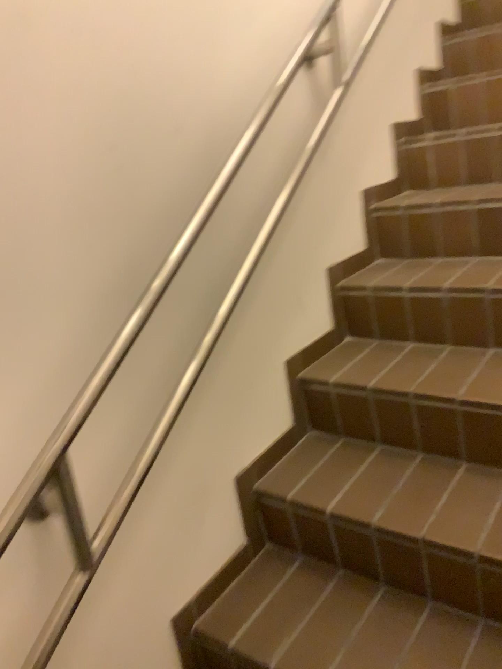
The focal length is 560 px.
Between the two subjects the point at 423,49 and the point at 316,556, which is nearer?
the point at 316,556

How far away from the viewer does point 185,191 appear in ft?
3.75

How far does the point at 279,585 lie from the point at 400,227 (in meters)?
1.14

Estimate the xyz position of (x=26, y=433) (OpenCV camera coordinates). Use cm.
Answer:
(-36, 17, 90)

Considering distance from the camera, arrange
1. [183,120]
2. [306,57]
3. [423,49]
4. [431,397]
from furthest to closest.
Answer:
[423,49]
[306,57]
[431,397]
[183,120]

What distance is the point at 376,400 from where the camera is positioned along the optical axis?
140 cm

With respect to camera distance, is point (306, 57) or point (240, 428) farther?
point (306, 57)

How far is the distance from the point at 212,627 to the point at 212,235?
2.79 feet

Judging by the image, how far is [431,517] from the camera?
1.16 meters

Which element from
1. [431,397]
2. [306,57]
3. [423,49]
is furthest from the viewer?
[423,49]

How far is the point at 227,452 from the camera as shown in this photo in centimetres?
132

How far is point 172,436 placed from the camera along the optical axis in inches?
45.9

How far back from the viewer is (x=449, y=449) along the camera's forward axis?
4.41ft

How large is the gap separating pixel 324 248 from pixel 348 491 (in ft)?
2.26

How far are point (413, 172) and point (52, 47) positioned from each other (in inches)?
54.9

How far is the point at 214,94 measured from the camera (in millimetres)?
1197

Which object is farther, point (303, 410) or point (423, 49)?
point (423, 49)

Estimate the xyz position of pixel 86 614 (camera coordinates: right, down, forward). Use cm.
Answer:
(-29, 51, 101)

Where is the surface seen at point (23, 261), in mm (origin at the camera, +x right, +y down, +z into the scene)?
(-349, -102, 867)

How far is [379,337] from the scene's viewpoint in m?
1.65

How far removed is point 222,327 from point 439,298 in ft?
2.18

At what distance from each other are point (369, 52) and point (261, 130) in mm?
678

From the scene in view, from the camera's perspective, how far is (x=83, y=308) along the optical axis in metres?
0.96
